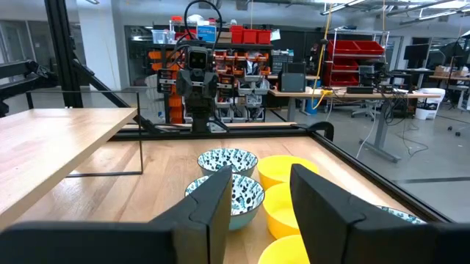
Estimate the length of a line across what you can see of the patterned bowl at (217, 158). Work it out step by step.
Physical size ≈ 12.1 cm
Edge pixels: (197, 160), (257, 163)
Apparent size = √((257 - 197)² + (163 - 160)²) = 60 px
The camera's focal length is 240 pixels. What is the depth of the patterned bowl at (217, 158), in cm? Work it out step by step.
Depth = focal length · physical size / apparent size = 240 · 12.1 / 60 = 48.4 cm
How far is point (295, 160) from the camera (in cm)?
53.6
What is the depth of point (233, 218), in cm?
31.1
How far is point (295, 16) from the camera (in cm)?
458.4
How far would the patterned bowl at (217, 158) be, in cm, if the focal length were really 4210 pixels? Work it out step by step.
Depth = focal length · physical size / apparent size = 4210 · 12.1 / 60 = 849.0 cm
